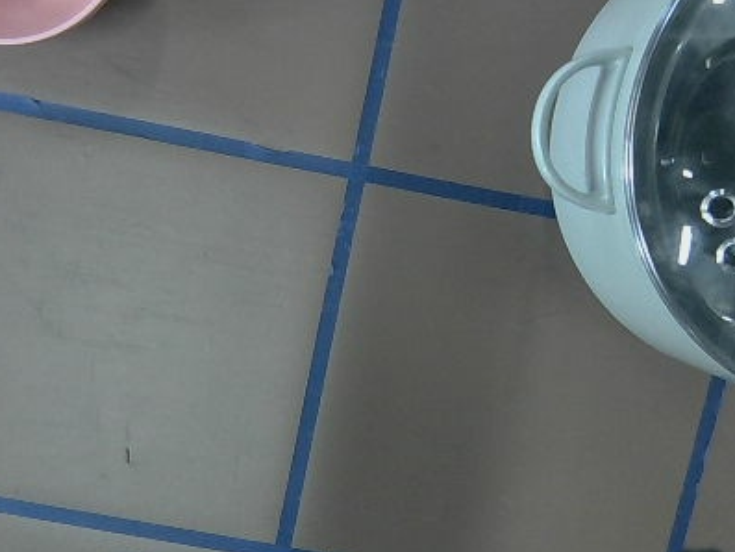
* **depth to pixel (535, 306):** 513 millimeters
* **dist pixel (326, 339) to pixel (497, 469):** 131 millimeters
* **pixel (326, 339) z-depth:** 510 millimeters
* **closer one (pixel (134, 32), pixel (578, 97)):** pixel (578, 97)
